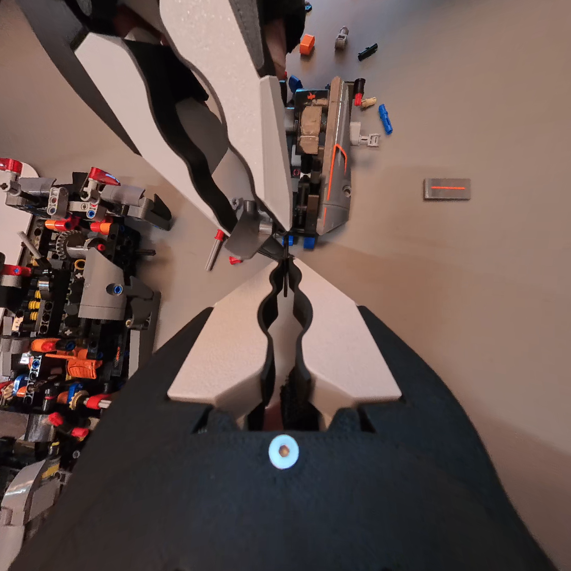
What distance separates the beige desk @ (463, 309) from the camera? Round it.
Approximately 17 centimetres
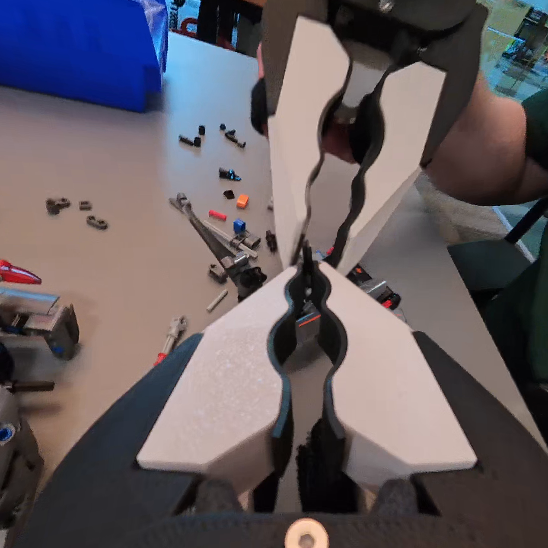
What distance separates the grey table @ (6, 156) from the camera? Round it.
Approximately 32 centimetres
